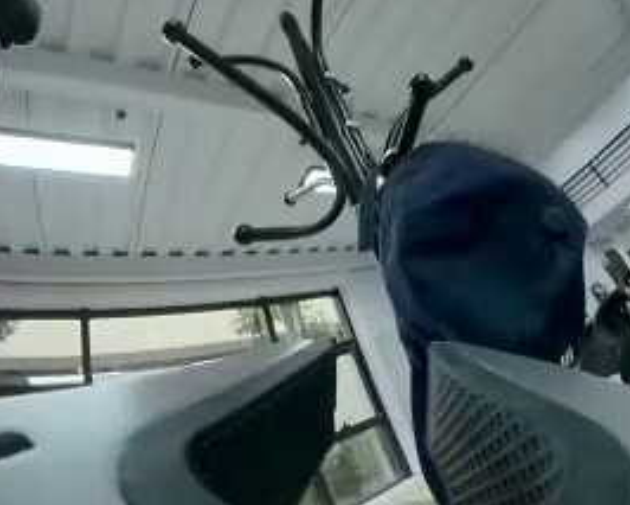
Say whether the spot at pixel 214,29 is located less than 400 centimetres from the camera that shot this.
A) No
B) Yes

B)

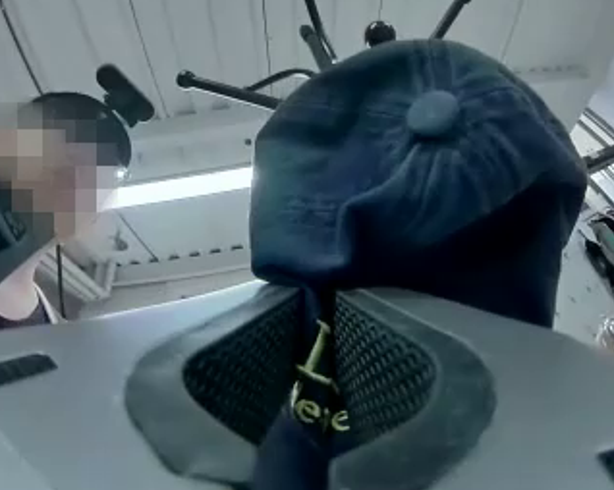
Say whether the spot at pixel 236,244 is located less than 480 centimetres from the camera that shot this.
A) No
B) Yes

B)

